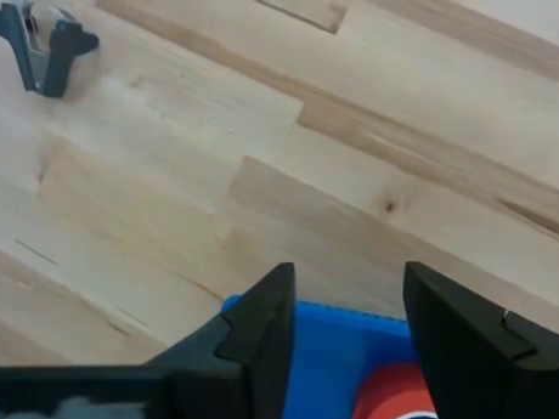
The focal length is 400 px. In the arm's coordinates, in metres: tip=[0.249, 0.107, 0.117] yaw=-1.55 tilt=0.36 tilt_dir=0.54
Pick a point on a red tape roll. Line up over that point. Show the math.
Red tape roll: at (391, 398)
Spot straight below the gripper: (379, 236)
Gap right in the picture: about 0.008 m
Gap up in the picture: about -0.079 m
Picture right, in the arm's axes = (cos(yaw), sin(yaw)) = (cos(-1.55), sin(-1.55)) = (0.021, -1.000)
Picture up, in the arm's axes = (-sin(yaw), cos(yaw)) = (1.000, 0.021)
Move = gap right * picture right + gap up * picture up = 0.008 * (0.021, -1.000) + (-0.079) * (1.000, 0.021) = (-0.079, -0.010) m
Goal = tip + move = (0.249, 0.107) + (-0.079, -0.010) = (0.170, 0.097) m
Distance to move = sqrt((-0.079)^2 + (-0.010)^2) = 0.080 m
Lined up to begin with (within 0.02 m)? 0.080 >= 0.02, so no
